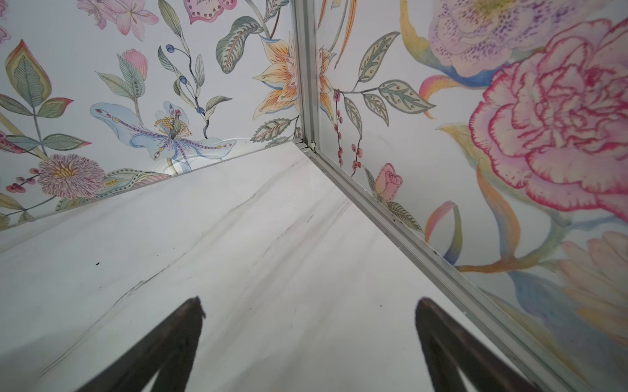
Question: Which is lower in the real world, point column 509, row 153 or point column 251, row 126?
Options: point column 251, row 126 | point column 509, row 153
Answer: point column 251, row 126

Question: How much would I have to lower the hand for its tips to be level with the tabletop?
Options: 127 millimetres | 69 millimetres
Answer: 127 millimetres

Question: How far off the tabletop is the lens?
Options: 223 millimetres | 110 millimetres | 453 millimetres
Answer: 223 millimetres

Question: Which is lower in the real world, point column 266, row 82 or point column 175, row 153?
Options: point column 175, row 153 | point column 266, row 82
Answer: point column 175, row 153

